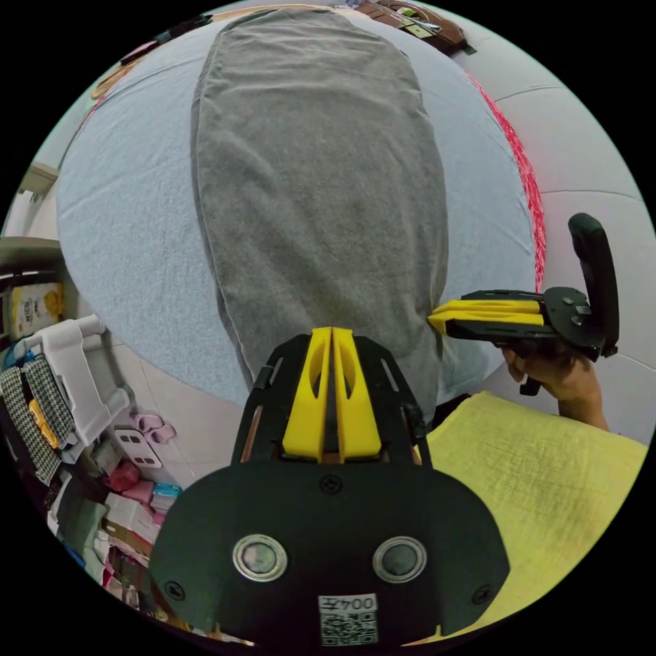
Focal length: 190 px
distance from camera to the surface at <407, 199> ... 23.2 cm
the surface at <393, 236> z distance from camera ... 24.3 cm
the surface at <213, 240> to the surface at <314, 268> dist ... 12.2 cm
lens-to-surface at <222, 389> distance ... 21.9 cm
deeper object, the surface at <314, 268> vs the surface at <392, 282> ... the surface at <392, 282>
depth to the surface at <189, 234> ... 16.6 cm
